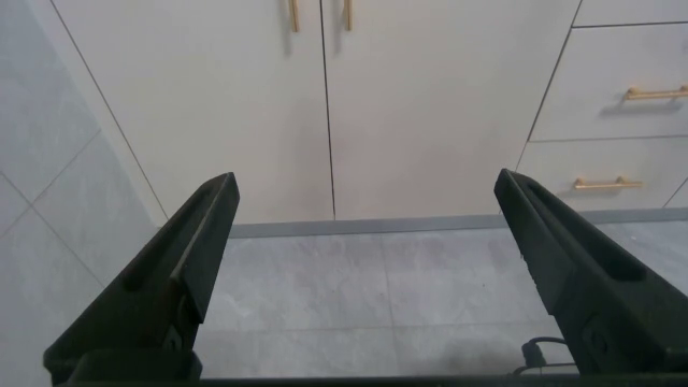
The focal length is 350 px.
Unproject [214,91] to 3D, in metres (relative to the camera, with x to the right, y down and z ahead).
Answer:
(-0.227, -0.191, 0.626)

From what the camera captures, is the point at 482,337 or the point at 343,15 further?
the point at 482,337

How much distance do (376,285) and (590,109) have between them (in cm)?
59.1

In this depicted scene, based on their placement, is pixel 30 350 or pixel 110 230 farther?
pixel 110 230

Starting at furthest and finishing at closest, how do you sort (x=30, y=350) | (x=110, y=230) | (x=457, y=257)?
(x=457, y=257), (x=110, y=230), (x=30, y=350)

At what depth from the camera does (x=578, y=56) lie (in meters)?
0.60

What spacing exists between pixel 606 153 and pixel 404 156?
44.1 centimetres

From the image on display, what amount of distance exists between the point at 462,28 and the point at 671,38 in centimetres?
36.1

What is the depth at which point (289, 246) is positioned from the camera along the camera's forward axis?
38.43 inches

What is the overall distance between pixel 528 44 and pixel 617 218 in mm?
665

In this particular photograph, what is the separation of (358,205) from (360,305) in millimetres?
237

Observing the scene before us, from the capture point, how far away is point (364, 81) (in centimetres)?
62.1

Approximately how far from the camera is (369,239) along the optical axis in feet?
3.23

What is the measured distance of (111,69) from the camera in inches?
23.36

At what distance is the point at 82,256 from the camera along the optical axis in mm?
619

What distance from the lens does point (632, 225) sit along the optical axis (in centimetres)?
96.2

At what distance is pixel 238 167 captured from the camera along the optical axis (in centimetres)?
75.0

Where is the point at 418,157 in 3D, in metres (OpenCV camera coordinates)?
(0.164, -0.087, 0.744)

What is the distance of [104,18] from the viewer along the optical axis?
538 mm

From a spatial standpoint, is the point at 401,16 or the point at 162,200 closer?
the point at 401,16

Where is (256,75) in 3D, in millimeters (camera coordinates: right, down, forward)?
(-147, -213, 608)

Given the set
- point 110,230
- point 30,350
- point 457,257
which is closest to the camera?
point 30,350

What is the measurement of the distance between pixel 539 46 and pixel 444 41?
16.5 centimetres
